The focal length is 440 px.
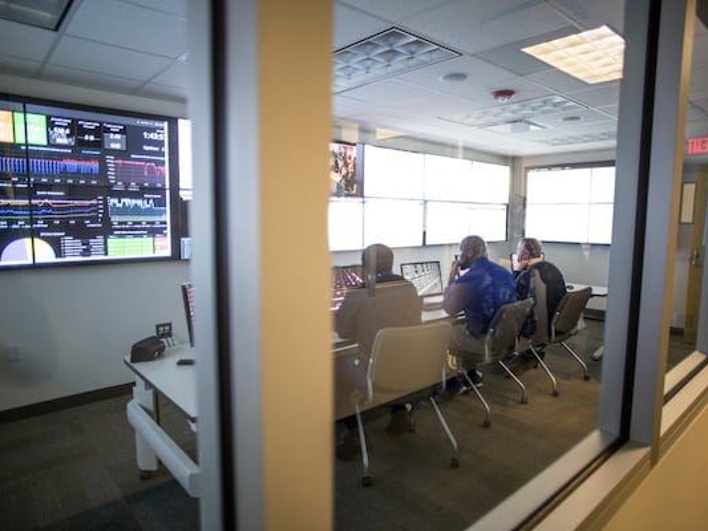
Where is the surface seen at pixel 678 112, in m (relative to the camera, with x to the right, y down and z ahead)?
(0.88, -0.41, 1.18)

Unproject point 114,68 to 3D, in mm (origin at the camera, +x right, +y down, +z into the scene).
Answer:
(-1574, -1299, 2932)

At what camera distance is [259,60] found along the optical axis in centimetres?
42

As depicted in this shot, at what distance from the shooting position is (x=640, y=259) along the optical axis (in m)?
1.28

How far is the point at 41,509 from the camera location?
2227 millimetres

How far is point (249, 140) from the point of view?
0.43 meters

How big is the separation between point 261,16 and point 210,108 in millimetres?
105

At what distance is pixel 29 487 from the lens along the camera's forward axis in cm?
238

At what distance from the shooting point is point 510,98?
3.54 meters

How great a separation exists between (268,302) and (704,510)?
7.70 feet

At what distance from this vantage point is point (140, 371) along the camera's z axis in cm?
220

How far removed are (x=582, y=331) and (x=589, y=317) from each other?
0.60 m

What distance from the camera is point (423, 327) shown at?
7.50 feet

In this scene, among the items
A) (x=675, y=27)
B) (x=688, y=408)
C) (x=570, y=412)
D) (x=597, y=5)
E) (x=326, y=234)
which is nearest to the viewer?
(x=326, y=234)

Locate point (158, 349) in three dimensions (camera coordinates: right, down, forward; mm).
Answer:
(-1039, 449, 2368)

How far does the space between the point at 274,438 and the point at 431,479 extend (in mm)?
2095

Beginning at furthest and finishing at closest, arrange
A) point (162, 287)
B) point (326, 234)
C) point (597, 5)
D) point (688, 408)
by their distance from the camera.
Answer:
1. point (162, 287)
2. point (597, 5)
3. point (688, 408)
4. point (326, 234)

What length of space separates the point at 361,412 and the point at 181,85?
264 centimetres

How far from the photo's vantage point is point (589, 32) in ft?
7.74

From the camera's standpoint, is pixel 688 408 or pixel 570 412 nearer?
pixel 688 408

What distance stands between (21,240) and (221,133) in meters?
3.38

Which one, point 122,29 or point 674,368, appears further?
point 122,29

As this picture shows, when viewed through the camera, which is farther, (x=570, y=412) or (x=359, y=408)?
(x=570, y=412)
